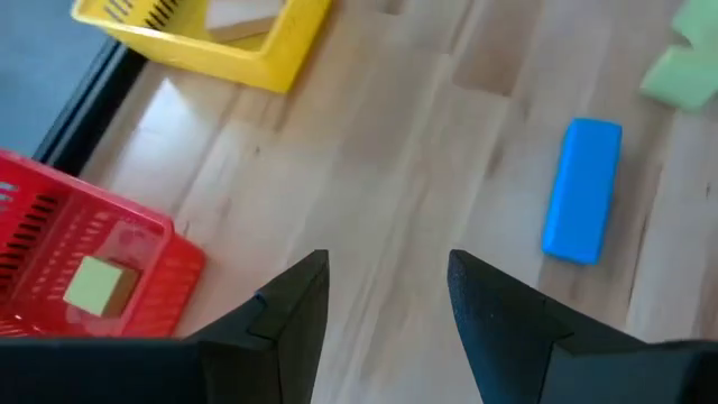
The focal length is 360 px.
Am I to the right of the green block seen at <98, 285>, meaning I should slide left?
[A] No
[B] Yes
[B] Yes
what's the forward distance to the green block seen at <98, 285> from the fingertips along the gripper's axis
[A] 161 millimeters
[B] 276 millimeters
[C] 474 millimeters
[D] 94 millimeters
[D] 94 millimeters
